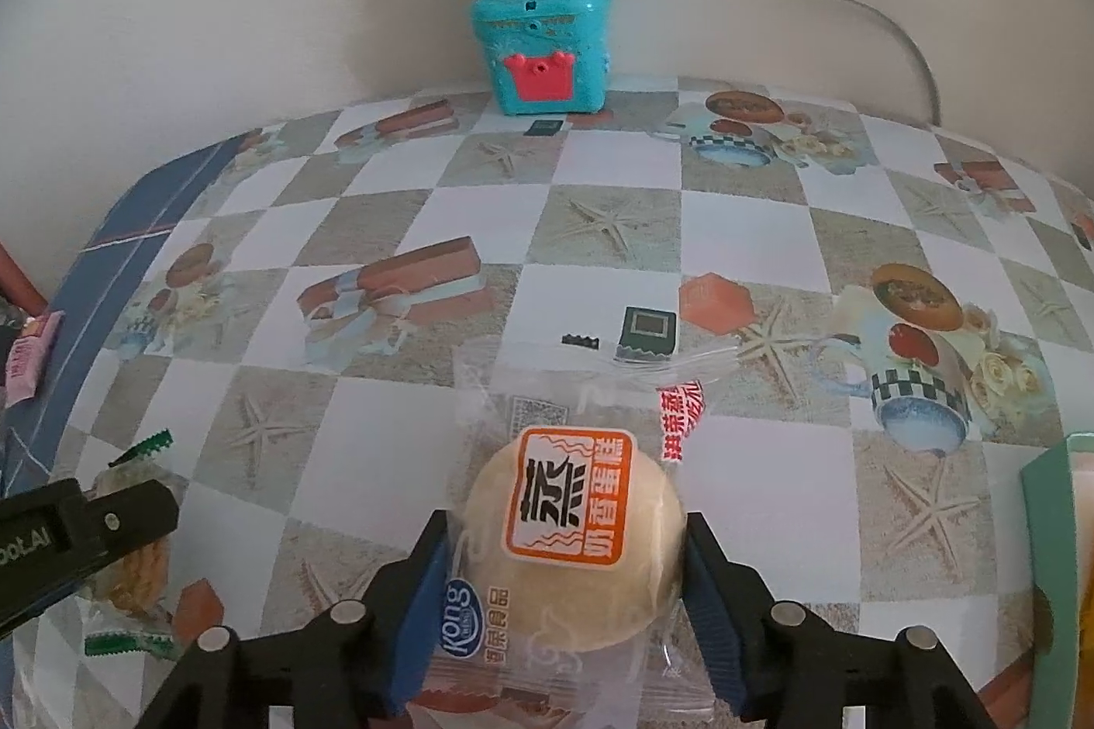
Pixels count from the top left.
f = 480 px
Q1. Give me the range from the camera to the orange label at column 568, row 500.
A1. 10.2cm

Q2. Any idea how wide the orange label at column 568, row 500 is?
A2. 2.5cm

